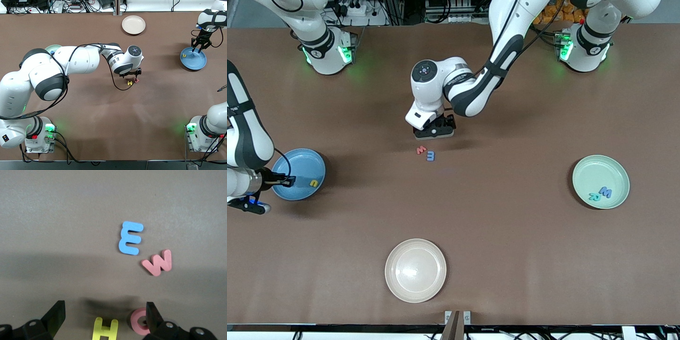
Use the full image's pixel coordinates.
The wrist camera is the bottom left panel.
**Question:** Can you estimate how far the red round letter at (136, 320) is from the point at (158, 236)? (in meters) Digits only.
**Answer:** 0.106

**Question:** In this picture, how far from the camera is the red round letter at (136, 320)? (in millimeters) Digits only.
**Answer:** 167

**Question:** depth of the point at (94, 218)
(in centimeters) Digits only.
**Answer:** 16.3

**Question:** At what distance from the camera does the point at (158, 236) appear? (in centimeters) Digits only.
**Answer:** 16.4

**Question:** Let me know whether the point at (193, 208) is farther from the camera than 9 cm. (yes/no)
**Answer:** Yes

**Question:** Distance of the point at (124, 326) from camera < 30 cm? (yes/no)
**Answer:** Yes

